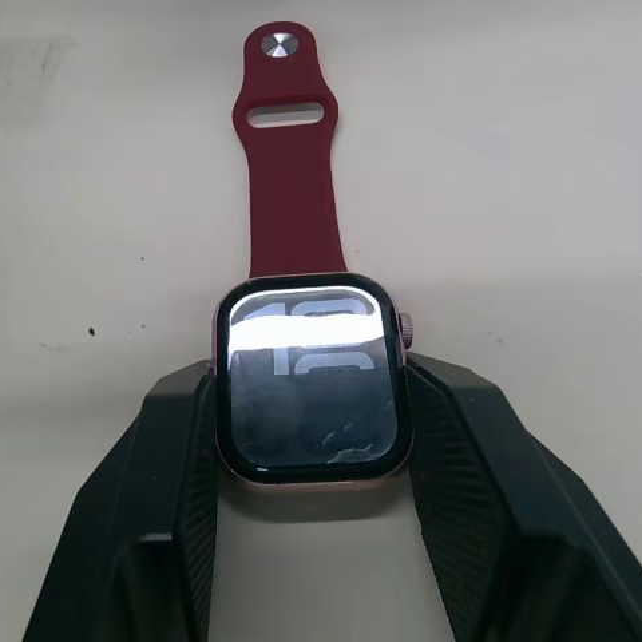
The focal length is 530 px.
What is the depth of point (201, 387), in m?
0.09
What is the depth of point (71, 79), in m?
0.17
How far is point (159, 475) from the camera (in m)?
0.06
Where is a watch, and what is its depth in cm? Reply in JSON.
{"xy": [310, 337], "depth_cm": 9.4}
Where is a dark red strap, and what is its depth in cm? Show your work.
Position in the image: (293, 206)
Edge pixels: (245, 151), (331, 145)
Size in the image = √((331 - 245)² + (151 - 145)²) = 86 px
Physical size ≈ 2.2 cm
Depth = focal length × physical size / size in the image = 530 × 2.2 / 86 = 13.6 cm
